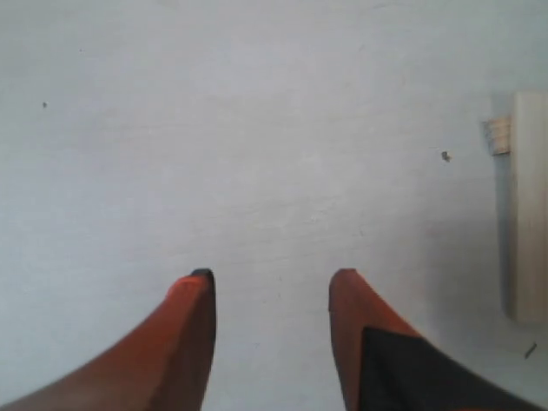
### The point at (181, 345) nearer to the lens than the point at (492, 39)?
Yes.

### Depth of the point at (313, 157) from the viewer, in centimeters?
21.4 cm.

### How far away from the viewer does the point at (9, 185) sit, in centimeters?
21.0 cm.

### Let me know the depth of the point at (20, 82). (Unit: centimeters)
21.4 cm.

### Please tell me the depth of the point at (378, 70) as seen from the camera. (Unit: centimeters)
21.8 cm.

### what depth is the point at (538, 294) at
(Unit: centimeters)
20.7 cm.

### what's the real distance the point at (9, 185) to the point at (20, 82)
(Unit: centimeters)
5.2 cm.

